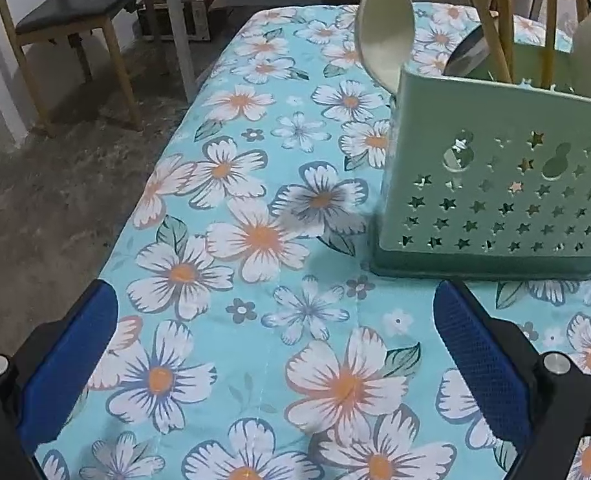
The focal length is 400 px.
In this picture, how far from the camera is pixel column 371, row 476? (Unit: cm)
18.1
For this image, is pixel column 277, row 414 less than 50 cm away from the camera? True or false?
True.
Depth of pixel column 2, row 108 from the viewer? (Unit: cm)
100.4
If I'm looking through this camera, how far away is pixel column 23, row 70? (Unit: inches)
35.8
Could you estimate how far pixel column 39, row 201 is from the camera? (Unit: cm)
95.1
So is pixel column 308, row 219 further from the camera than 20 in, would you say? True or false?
False.
